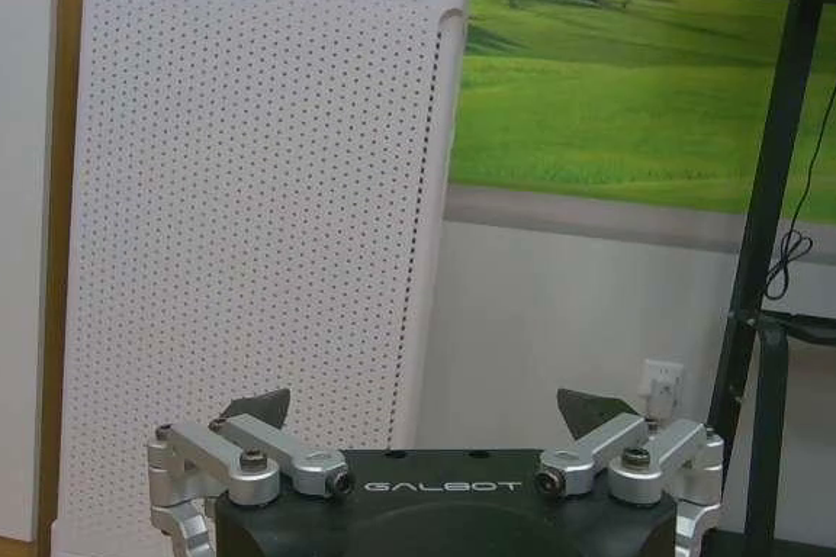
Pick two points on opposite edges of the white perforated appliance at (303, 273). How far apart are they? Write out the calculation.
Physical size ≈ 55.1 cm
Opposite edges: (70, 260), (433, 281)
Size in pixels = sqrt((433 - 70)^2 + (281 - 260)^2) = 364 px
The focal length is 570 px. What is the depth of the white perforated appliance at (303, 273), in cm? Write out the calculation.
Distance from the camera = focal length * physical size / size in pixels = 570 * 55.1 / 364 = 86.3 cm
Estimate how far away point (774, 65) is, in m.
1.167
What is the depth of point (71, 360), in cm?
88.6
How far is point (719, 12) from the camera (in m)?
1.169
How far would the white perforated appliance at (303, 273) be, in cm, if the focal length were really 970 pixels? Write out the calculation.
Distance from the camera = focal length * physical size / size in pixels = 970 * 55.1 / 364 = 146.8 cm
